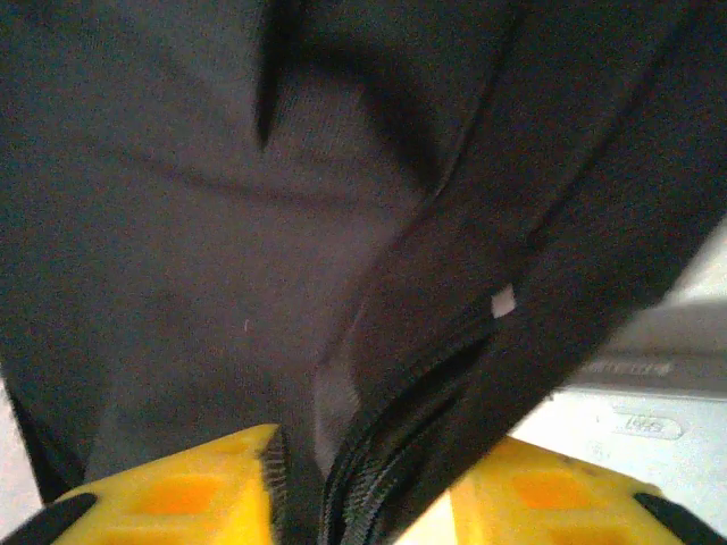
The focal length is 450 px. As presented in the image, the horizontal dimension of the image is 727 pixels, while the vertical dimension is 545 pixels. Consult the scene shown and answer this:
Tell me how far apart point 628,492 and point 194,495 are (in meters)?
0.066

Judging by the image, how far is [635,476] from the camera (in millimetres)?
168

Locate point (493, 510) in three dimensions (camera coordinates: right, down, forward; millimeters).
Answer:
(18, 33, 63)

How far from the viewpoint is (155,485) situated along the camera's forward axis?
6.8cm

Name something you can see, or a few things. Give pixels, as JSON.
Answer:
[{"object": "bag", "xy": [227, 204]}]

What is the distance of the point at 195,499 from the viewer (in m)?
0.071

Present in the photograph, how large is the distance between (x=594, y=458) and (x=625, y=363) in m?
0.040

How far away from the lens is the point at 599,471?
6.9 centimetres

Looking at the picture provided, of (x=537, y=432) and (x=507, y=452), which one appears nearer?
(x=507, y=452)

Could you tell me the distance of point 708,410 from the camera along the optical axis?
5.77 inches

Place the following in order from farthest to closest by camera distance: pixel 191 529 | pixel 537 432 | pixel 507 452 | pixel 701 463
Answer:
pixel 537 432 → pixel 701 463 → pixel 507 452 → pixel 191 529

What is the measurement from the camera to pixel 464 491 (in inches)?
3.12

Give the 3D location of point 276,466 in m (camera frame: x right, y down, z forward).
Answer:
(-0.017, 0.036, 0.085)

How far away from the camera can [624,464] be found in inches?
6.67

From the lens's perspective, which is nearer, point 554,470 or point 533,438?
point 554,470

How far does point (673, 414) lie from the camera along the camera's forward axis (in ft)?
0.504

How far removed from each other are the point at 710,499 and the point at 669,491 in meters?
0.012
